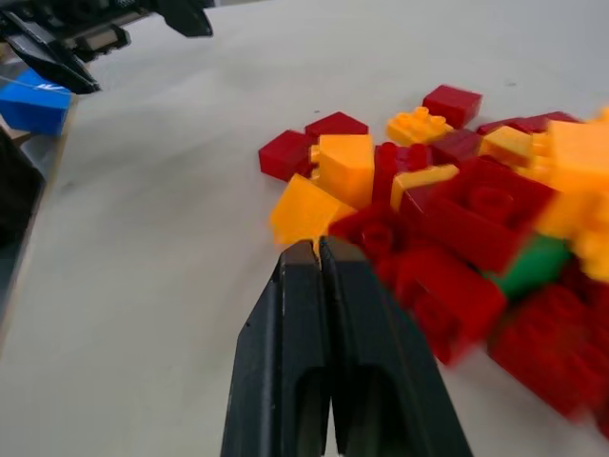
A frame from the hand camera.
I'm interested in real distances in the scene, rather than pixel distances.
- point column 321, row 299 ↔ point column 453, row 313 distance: 74 millimeters
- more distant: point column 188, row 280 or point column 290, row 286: point column 188, row 280
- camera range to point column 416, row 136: 240 millimeters
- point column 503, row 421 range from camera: 127 millimeters
